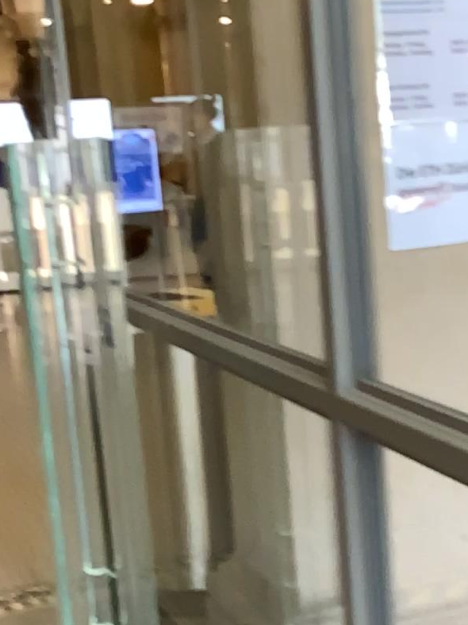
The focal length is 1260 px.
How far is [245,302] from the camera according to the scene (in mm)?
3396

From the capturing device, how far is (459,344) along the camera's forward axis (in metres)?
3.18

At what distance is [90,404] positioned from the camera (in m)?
2.64

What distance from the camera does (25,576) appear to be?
4621mm

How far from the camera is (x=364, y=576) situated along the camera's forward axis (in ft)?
5.68

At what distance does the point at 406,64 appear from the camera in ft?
9.99

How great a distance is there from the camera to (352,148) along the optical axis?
5.44 ft

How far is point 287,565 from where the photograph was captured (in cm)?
353

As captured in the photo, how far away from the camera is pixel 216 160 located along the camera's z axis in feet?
11.1
